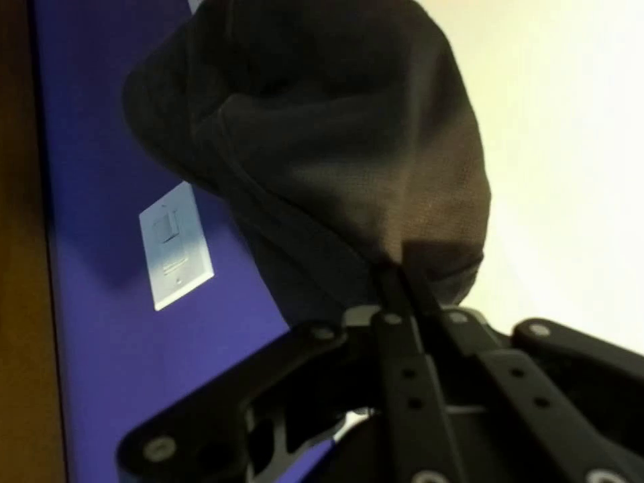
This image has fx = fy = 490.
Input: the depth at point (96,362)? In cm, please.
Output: approximately 53.5 cm
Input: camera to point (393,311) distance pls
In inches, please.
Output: approximately 5.2 in
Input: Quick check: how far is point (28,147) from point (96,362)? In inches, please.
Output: approximately 13.8 in
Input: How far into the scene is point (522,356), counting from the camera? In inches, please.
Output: approximately 4.1 in
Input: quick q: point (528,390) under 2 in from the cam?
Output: no
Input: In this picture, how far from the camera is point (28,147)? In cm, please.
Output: approximately 68.7 cm
